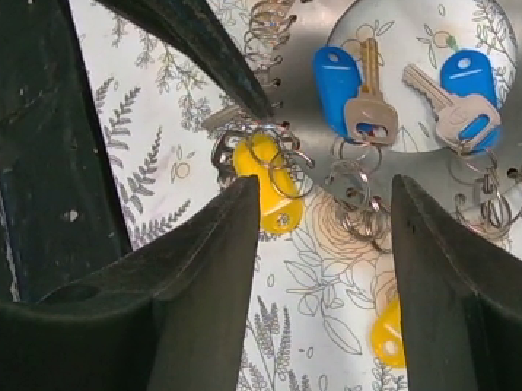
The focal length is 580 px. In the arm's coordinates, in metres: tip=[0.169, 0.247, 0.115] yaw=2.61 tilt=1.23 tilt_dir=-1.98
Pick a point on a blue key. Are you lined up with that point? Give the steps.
Blue key: at (336, 67)
Where the gripper would land if lowered straight down: (401, 236)
Gap right in the image: about -0.025 m
Gap up in the image: about 0.076 m
Image right, in the arm's axes = (cos(yaw), sin(yaw)) = (cos(2.61), sin(2.61)) = (-0.862, 0.507)
Image up, in the arm's axes = (-sin(yaw), cos(yaw)) = (-0.507, -0.862)
Move = gap right * image right + gap up * image up = -0.025 * (-0.862, 0.507) + 0.076 * (-0.507, -0.862) = (-0.017, -0.078) m
New position = tip + move = (0.169, 0.247) + (-0.017, -0.078) = (0.152, 0.169) m
Distance to move = sqrt((-0.017)^2 + (-0.078)^2) = 0.080 m
Lined up (within 0.02 m)? 0.080 >= 0.02, so no
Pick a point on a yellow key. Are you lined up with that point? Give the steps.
Yellow key: at (280, 213)
Where the gripper would land if lowered straight down: (401, 236)
Gap right in the image: about -0.055 m
Gap up in the image: about 0.012 m
Image right, in the arm's axes = (cos(yaw), sin(yaw)) = (cos(2.61), sin(2.61)) = (-0.862, 0.507)
Image up, in the arm's axes = (-sin(yaw), cos(yaw)) = (-0.507, -0.862)
Move = gap right * image right + gap up * image up = -0.055 * (-0.862, 0.507) + 0.012 * (-0.507, -0.862) = (0.041, -0.038) m
New position = tip + move = (0.169, 0.247) + (0.041, -0.038) = (0.210, 0.209) m
Distance to move = sqrt(0.041^2 + (-0.038)^2) = 0.056 m
Lined up (within 0.02 m)? 0.056 >= 0.02, so no
